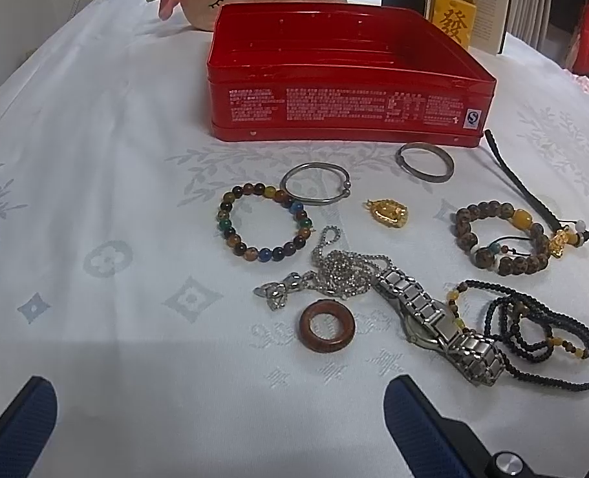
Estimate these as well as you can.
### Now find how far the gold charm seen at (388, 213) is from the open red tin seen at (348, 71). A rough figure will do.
About 5 in.

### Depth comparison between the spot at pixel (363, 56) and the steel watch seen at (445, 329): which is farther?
The spot at pixel (363, 56).

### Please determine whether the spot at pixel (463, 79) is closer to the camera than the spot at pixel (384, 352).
No.

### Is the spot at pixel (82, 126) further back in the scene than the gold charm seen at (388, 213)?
Yes.

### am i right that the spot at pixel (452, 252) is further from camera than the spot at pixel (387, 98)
No.

